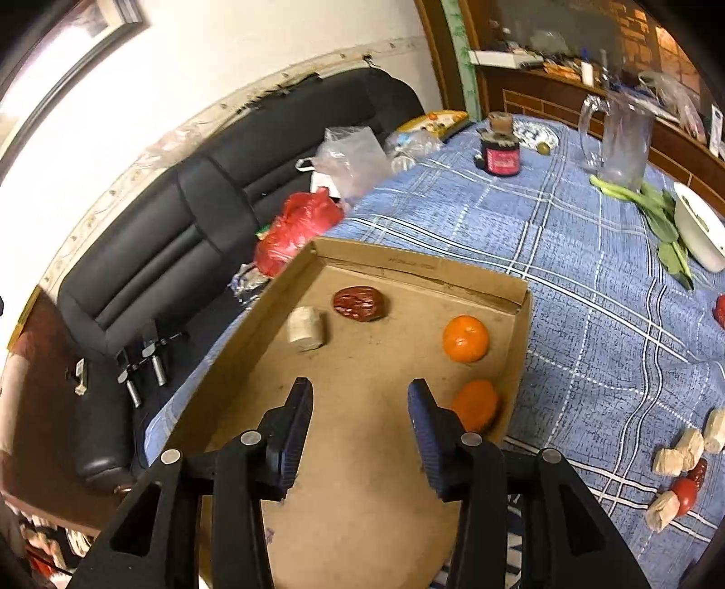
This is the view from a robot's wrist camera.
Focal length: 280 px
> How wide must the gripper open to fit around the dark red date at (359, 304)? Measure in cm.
approximately 2.9cm
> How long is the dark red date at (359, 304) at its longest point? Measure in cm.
approximately 4.5cm
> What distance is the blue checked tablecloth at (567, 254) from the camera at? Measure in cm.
approximately 21.4cm
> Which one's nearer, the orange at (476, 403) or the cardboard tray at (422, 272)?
the orange
